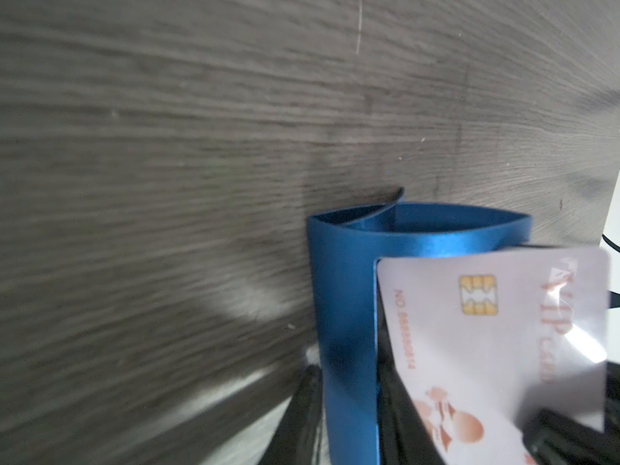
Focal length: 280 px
(1) Can you measure pixel (565, 59) to the blue rack at (344, 277), in centimetres? Leave out the unit.
Solution: 22.8
(2) What's the distance from my viewpoint to the blue rack at (344, 277), in centimetres? Leave out the unit.
Solution: 7.6
(3) What depth would a depth sensor at the camera report for pixel (416, 438), in centimetres? Leave out the unit.
Solution: 6.3
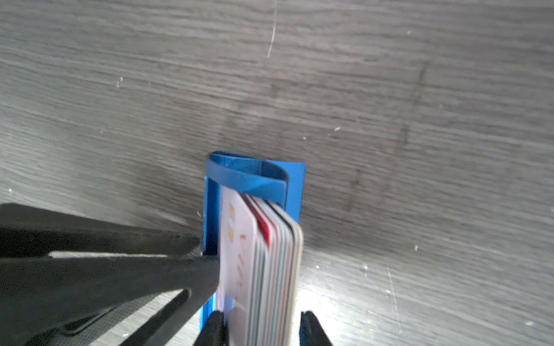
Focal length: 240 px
(4) Can you measure pixel (133, 28) to the credit cards at (262, 265), in centimetres? Leave out the unit.
Solution: 12.5
(5) What's the distance from my viewpoint to the credit cards at (262, 265), in centimetres? Leave out the unit.
Solution: 7.1
(6) What depth would a depth sensor at the camera report for pixel (493, 245), in centimetres? Leave out the unit.
Solution: 10.2
